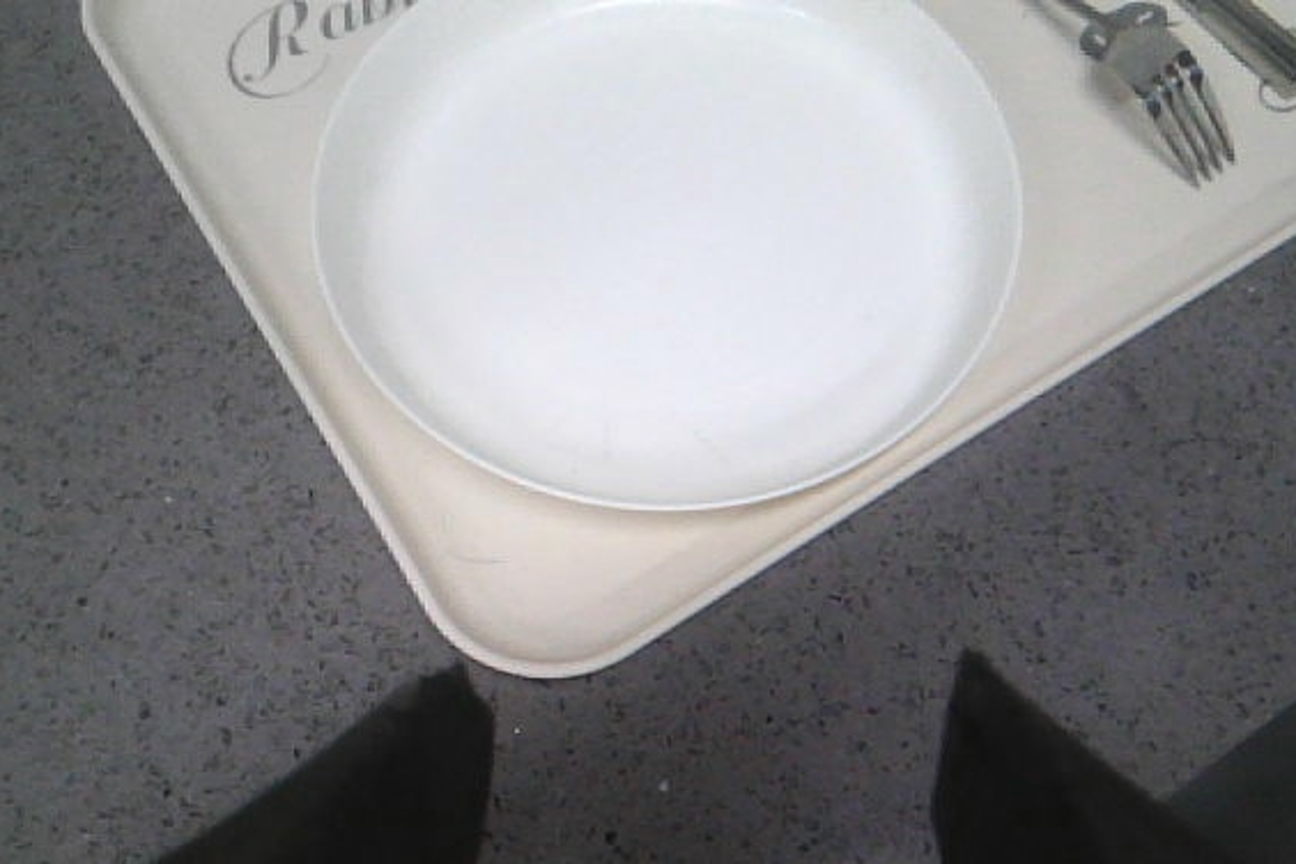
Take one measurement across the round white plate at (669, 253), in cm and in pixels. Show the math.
True span ≈ 18.1 cm
Edges: (318, 255), (1014, 255)
Apparent span = 1014 - 318 = 696 px
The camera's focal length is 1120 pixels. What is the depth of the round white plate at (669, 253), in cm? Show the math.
Distance from the camera = focal length × true span / apparent span = 1120 × 18.1 / 696 = 29.1 cm
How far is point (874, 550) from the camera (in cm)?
28.1
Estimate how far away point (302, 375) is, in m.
0.287
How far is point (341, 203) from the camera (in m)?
0.300
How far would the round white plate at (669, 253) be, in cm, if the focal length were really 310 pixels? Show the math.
Distance from the camera = focal length × true span / apparent span = 310 × 18.1 / 696 = 8.1 cm
